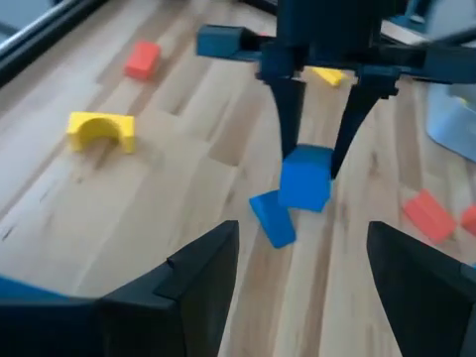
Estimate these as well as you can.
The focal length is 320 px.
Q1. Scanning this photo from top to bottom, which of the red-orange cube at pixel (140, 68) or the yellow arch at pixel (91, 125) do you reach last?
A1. the yellow arch

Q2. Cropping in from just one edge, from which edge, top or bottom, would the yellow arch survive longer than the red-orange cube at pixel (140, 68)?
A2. top

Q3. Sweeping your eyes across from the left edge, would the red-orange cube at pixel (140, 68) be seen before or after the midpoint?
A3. before

